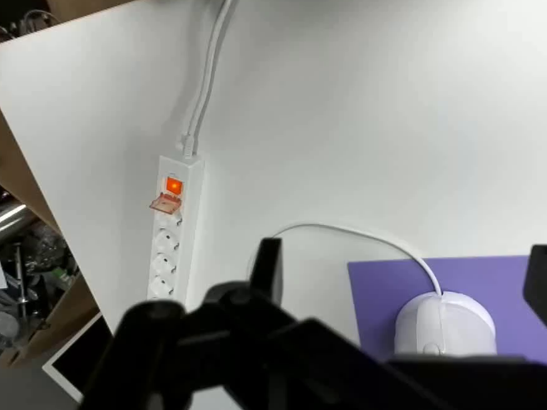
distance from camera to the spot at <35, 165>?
The spot at <35, 165> lies at roughly 73.8 centimetres from the camera.
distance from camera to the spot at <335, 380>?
The spot at <335, 380> lies at roughly 8.0 centimetres from the camera.
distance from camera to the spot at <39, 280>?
The spot at <39, 280> lies at roughly 131.3 centimetres from the camera.
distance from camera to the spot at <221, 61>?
The spot at <221, 61> lies at roughly 57.5 centimetres from the camera.
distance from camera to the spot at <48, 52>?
The spot at <48, 52> lies at roughly 64.9 centimetres from the camera.
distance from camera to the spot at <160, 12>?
The spot at <160, 12> lies at roughly 57.5 centimetres from the camera.
